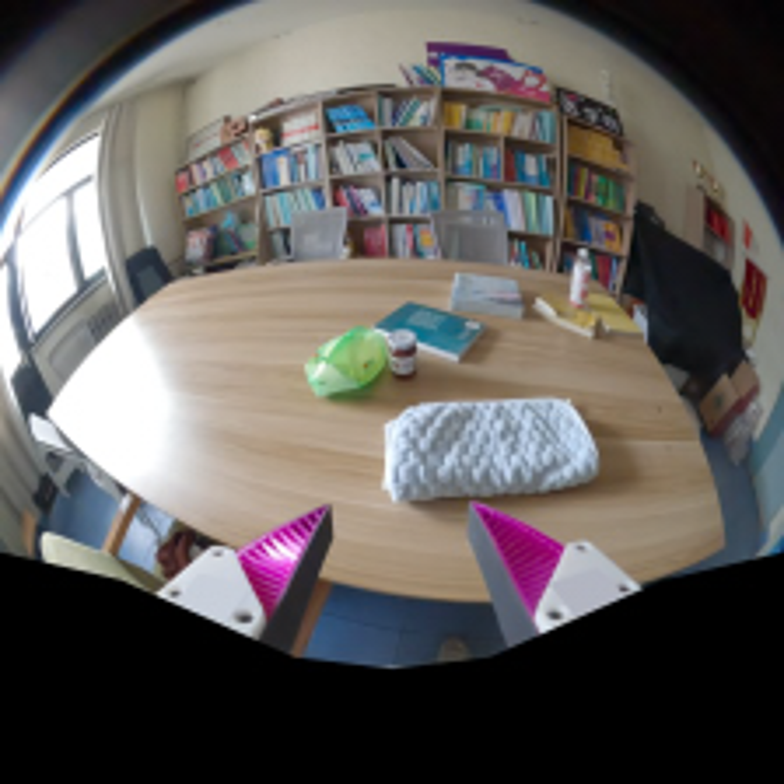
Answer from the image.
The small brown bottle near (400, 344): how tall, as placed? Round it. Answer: Its top is 0.09m up.
